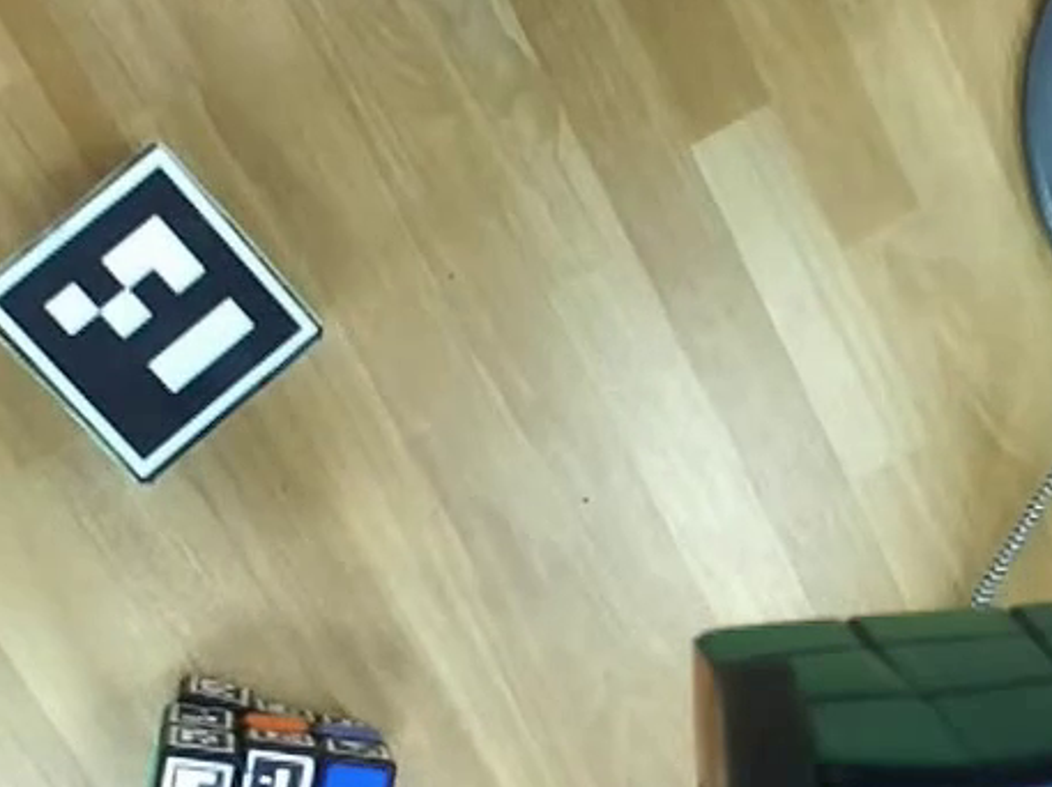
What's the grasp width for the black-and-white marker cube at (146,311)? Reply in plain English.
The span of the black-and-white marker cube at (146,311) from edge to edge is 5.4 cm.
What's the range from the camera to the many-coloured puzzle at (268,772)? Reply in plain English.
Looking through the camera, the many-coloured puzzle at (268,772) is about 40.2 cm away.
